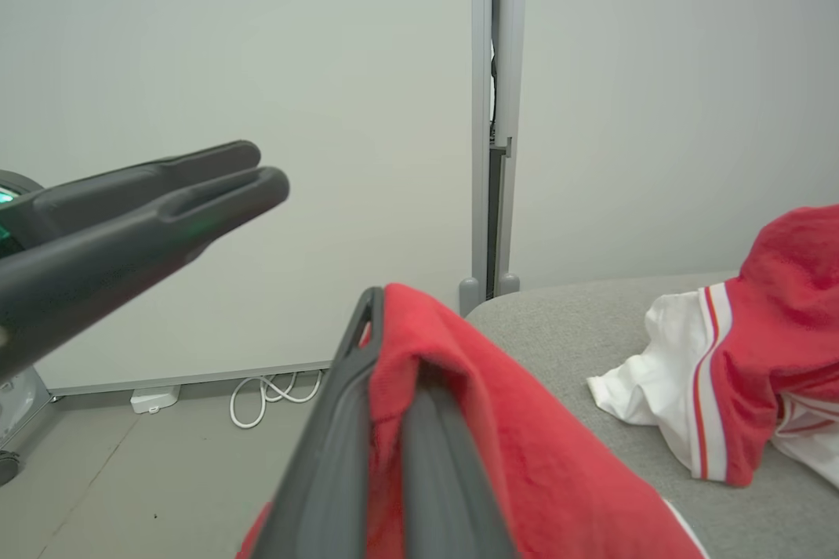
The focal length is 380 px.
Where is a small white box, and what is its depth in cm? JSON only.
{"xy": [150, 398], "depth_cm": 84.7}
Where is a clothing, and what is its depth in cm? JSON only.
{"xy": [763, 367], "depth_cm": 20.1}
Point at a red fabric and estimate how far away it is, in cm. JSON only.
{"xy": [804, 347], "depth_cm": 19.9}
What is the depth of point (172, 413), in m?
0.839
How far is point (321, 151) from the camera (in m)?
0.643
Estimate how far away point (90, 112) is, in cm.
59.3
